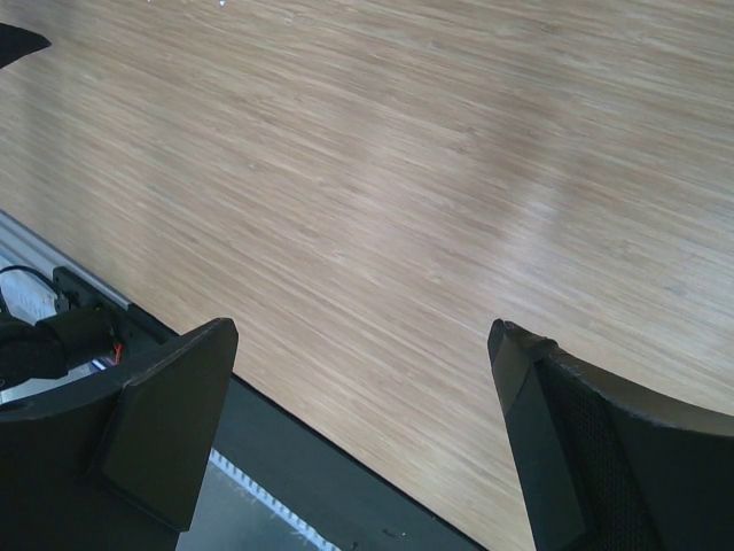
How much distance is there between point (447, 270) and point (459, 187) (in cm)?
5.5

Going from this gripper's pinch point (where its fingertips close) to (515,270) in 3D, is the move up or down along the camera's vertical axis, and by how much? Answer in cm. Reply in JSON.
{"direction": "up", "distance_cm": 2.1}

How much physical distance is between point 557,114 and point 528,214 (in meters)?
0.057

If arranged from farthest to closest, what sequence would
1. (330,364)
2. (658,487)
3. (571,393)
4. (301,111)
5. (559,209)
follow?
(330,364) → (301,111) → (559,209) → (571,393) → (658,487)

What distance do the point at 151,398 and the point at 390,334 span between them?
0.253 metres

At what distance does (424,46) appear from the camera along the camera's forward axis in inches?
10.51

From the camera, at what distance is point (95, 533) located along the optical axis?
3.09 inches

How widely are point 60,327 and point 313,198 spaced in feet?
1.075

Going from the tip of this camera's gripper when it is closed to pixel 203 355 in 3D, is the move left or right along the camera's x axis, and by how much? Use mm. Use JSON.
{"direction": "left", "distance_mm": 42}

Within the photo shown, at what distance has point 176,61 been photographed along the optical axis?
1.202ft

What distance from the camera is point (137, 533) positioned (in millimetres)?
89

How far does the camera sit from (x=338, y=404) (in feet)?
1.259

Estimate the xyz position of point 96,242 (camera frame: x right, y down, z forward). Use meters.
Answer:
(-0.304, -0.036, 0.498)

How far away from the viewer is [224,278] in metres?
0.410

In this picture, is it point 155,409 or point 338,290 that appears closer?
point 155,409

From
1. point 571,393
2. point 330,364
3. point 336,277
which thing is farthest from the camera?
point 330,364

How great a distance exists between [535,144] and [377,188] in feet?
0.345

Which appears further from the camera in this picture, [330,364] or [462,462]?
[330,364]

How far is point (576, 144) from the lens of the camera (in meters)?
0.242

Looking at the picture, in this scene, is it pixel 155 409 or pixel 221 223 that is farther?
pixel 221 223

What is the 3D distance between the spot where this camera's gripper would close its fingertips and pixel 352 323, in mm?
204

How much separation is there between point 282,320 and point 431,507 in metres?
0.198

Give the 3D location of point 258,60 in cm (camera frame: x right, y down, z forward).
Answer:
(-8.1, -15.7, 32.7)

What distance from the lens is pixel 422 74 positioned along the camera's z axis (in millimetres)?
272

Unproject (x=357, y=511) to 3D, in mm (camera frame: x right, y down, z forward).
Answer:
(-10, 214, 404)

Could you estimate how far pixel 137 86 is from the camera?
0.397 metres

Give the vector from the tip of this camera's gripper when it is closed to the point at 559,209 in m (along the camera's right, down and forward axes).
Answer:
(0.112, -0.055, 0.106)
